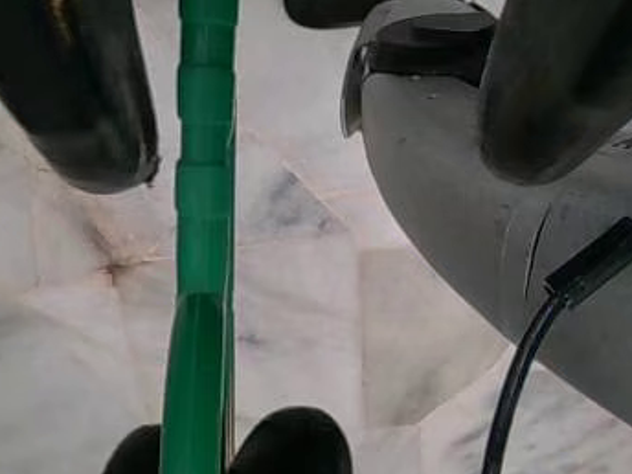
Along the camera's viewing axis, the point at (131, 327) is 0.920 meters out.
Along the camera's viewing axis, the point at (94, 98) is 0.079 meters out.
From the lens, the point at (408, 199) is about 0.308 meters away.
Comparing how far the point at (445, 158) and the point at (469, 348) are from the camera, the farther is the point at (469, 348).
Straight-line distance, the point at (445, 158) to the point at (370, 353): 0.738 meters.
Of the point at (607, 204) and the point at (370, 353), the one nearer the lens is the point at (607, 204).
